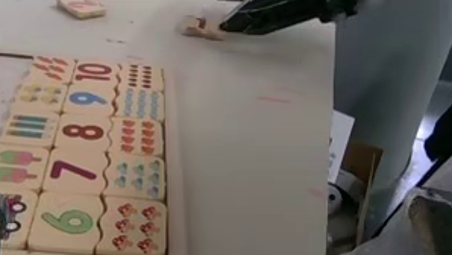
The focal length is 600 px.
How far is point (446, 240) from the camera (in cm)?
9.3
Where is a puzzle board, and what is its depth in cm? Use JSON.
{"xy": [70, 135], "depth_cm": 30.6}
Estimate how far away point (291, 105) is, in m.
0.38
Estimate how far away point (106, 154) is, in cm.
29.6
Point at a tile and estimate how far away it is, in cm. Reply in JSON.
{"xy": [67, 217], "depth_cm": 25.0}
